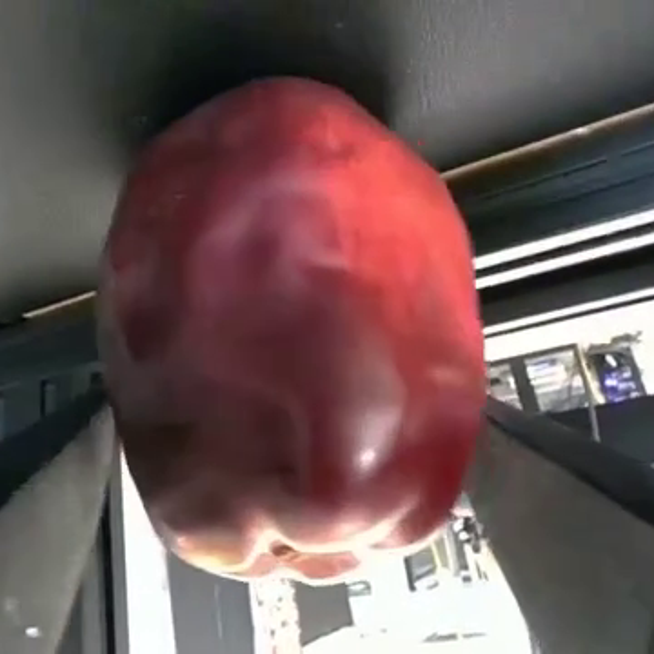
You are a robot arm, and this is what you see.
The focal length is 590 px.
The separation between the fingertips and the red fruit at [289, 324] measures 3.5 cm.
